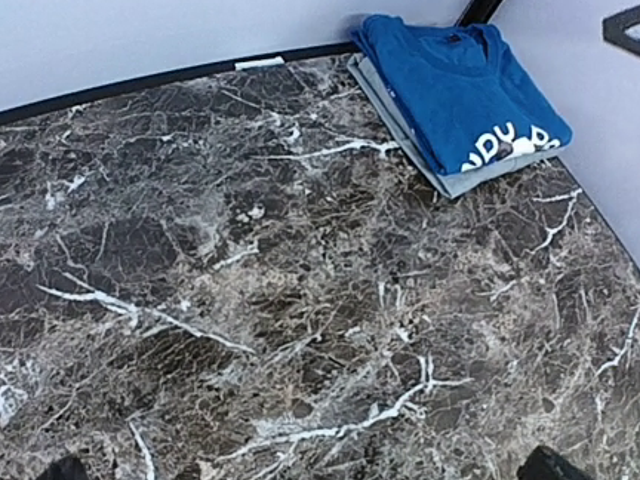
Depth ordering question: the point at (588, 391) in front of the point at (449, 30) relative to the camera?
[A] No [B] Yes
[B] Yes
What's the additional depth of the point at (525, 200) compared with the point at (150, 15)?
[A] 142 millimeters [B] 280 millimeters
[A] 142 millimeters
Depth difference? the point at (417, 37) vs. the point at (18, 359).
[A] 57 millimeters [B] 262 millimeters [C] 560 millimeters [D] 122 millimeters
[B] 262 millimeters
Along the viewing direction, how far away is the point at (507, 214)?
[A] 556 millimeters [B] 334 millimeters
[A] 556 millimeters
